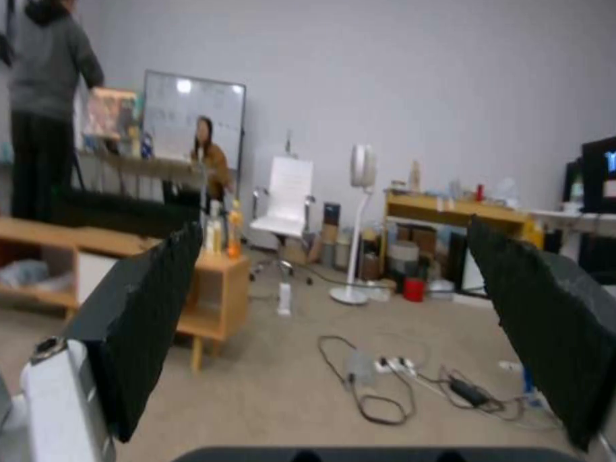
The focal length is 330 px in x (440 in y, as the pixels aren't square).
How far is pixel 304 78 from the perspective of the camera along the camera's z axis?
4269 mm

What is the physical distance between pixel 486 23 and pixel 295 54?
2.373m

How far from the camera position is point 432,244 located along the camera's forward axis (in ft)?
12.360

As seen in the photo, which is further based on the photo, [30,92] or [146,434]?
[30,92]

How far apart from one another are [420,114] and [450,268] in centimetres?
157.9

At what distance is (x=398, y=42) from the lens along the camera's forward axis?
4115 millimetres

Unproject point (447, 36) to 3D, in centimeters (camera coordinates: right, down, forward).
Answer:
(174.7, -182.3, 404.6)

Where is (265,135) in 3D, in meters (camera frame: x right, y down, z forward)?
(-0.551, -0.961, 4.378)

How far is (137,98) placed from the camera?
2920 millimetres

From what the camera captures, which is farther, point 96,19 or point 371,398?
point 96,19

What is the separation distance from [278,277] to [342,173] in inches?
64.47

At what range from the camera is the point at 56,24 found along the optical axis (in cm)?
214.3

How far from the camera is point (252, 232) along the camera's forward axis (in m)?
4.370

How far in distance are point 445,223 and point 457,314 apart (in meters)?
0.926

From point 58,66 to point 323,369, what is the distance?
2253mm

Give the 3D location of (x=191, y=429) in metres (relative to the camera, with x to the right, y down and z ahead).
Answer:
(-0.399, 0.514, 1.127)

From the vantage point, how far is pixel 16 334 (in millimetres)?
1559

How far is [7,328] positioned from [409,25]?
4350mm

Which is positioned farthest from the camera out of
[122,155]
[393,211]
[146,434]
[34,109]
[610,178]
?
[393,211]

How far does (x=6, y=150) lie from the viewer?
3.040 m

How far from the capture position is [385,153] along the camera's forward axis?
424.0 centimetres

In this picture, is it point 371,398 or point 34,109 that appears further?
point 34,109

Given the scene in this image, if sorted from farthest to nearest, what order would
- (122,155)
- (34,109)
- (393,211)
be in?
(393,211) > (122,155) > (34,109)
